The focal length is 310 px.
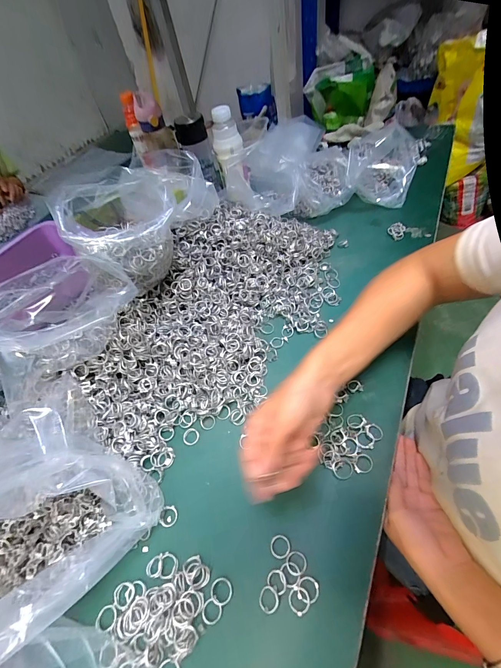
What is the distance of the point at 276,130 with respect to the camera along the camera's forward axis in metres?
0.810

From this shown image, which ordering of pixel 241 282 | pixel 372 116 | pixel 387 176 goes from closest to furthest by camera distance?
pixel 241 282 < pixel 387 176 < pixel 372 116

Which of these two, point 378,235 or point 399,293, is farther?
point 378,235

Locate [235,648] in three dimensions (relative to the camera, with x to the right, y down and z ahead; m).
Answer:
(-0.014, 0.299, 0.293)

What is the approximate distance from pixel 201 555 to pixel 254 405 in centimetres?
18.2

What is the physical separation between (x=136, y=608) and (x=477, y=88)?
1920 mm

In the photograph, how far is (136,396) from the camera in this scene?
1.504 ft

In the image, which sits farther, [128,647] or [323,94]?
[323,94]

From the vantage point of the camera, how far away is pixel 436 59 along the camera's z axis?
135.8 cm

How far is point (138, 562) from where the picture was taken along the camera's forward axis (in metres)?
0.348

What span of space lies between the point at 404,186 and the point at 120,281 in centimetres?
58.5

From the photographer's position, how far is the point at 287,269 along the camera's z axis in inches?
22.96

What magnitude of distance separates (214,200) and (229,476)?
0.474 meters

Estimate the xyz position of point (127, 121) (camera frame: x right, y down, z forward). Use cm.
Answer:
(-35.0, -60.7, 88.1)

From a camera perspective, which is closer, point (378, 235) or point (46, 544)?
point (46, 544)

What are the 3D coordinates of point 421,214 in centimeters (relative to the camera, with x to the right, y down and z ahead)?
(34.3, -23.9, 61.9)

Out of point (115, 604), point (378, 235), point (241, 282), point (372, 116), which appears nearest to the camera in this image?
point (115, 604)

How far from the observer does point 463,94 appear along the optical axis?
51.41 inches

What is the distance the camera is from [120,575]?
0.345 m

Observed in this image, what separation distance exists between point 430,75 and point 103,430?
191.8 centimetres

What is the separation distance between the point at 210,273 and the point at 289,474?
384 millimetres

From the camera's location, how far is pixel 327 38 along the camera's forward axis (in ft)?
5.148

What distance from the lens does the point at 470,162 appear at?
1.421 meters
